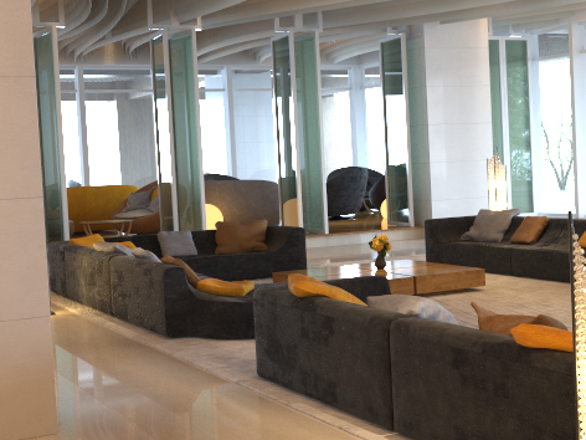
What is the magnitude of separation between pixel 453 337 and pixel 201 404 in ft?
6.98

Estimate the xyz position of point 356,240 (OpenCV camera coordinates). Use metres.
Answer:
(1.03, 0.33, 17.76)

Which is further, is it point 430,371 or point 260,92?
point 260,92

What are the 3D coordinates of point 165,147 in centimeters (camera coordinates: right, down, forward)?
(-188, -109, 1686)

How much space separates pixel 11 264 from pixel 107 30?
1222 cm

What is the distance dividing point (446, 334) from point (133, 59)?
1881cm

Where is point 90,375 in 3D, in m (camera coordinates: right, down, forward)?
(-1.35, 1.05, 7.66)

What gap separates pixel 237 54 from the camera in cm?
2415

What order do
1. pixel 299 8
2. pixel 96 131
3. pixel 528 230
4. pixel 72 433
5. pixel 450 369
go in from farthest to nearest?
pixel 96 131
pixel 299 8
pixel 528 230
pixel 72 433
pixel 450 369

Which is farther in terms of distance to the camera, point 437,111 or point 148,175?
point 148,175

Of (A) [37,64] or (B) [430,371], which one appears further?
(A) [37,64]

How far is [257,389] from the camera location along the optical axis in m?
6.73

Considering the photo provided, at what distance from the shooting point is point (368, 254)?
1579 cm

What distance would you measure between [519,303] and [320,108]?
27.2 ft

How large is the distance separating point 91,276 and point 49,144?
5.79 meters

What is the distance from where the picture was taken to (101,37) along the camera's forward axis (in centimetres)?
1953

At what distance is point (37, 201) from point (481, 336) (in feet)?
8.33

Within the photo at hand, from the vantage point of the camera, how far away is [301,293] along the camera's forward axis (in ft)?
21.0

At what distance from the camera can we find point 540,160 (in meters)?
19.5

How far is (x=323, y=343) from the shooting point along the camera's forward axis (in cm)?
610

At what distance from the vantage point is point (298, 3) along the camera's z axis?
1556cm

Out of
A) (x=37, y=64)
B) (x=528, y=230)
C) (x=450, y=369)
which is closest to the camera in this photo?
(x=450, y=369)

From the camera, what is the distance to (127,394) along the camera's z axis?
6.94 m
